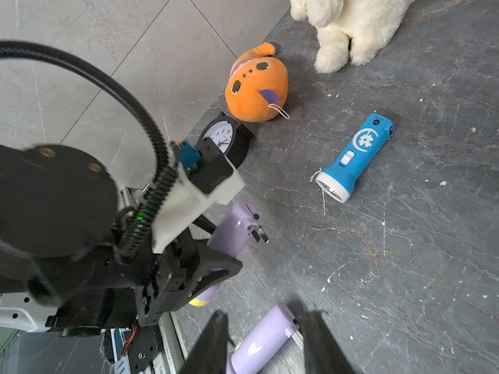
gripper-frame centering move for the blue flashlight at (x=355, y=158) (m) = right: 0.108, down: 0.042
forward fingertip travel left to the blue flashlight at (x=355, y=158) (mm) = 238
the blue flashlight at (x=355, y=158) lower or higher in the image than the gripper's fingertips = higher
